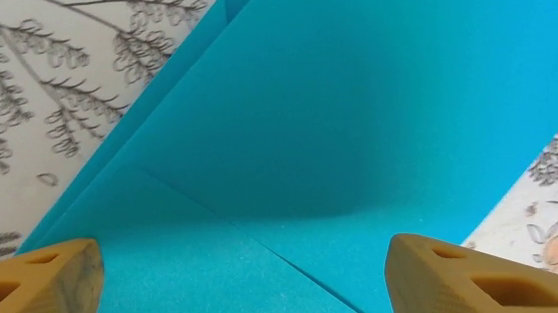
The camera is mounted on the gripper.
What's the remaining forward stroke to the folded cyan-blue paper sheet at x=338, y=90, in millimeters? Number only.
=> 23
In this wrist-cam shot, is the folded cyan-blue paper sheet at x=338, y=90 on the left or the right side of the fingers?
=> right
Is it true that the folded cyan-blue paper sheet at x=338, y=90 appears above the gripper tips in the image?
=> yes
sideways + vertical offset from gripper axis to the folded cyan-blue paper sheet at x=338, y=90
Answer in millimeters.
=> right 24, up 34
